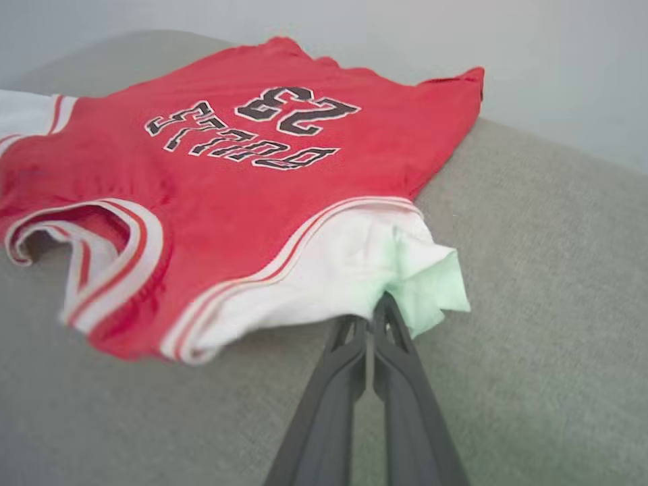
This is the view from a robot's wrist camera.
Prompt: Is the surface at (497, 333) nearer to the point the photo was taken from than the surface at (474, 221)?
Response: yep

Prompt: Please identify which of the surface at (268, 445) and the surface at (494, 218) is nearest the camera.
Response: the surface at (268, 445)

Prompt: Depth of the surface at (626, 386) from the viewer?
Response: ~14 cm

